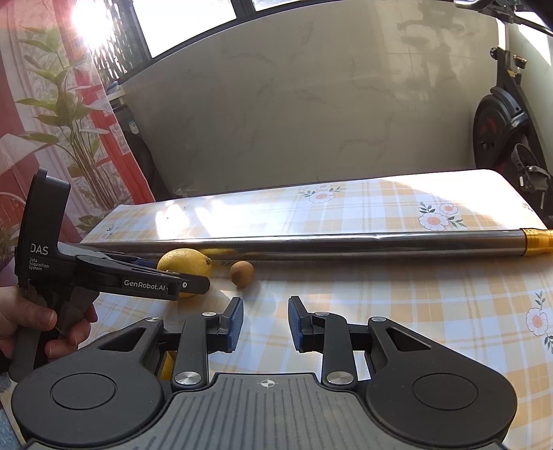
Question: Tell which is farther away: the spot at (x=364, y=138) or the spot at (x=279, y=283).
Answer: The spot at (x=364, y=138).

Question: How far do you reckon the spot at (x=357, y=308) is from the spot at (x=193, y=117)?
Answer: 152.7 centimeters.

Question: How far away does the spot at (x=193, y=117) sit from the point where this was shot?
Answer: 140.2 centimeters.

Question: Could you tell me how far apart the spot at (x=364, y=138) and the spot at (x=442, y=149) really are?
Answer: 44.1 centimeters.

